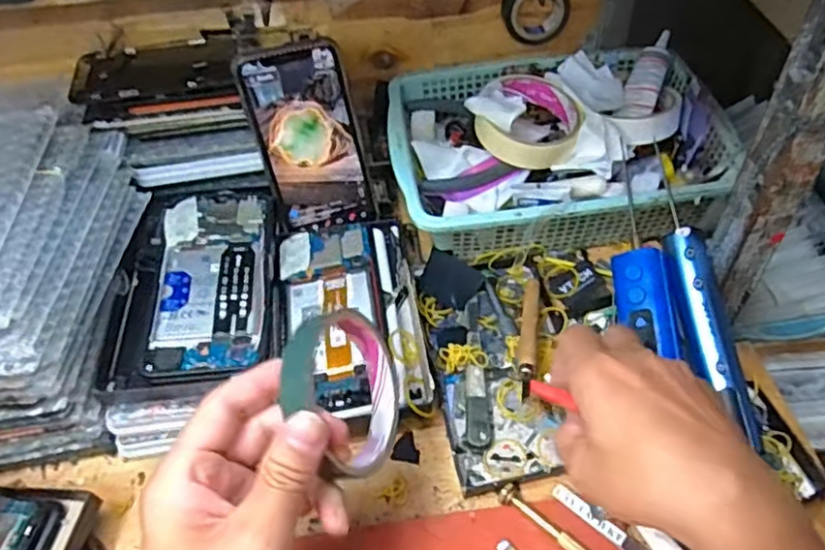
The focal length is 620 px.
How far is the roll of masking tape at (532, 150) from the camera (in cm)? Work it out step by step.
Edges: (495, 80), (580, 129)
Physical size across the view ~ 8.4 cm
Size in the image = sqrt((580 - 495)**2 + (129 - 80)**2) = 98 px
Depth = focal length * physical size / size in the image = 620 * 8.4 / 98 = 53.1 cm
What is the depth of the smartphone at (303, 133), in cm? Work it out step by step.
Edges: (282, 46), (325, 224)
Physical size across the view ~ 14.2 cm
Size in the image = sqrt((325 - 282)**2 + (224 - 46)**2) = 183 px
Depth = focal length * physical size / size in the image = 620 * 14.2 / 183 = 48.1 cm
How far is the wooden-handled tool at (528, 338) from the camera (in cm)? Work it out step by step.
Edges: (532, 276), (523, 399)
Physical size across the view ~ 8.7 cm
Size in the image = sqrt((532 - 523)**2 + (399 - 276)**2) = 123 px
Depth = focal length * physical size / size in the image = 620 * 8.7 / 123 = 43.9 cm
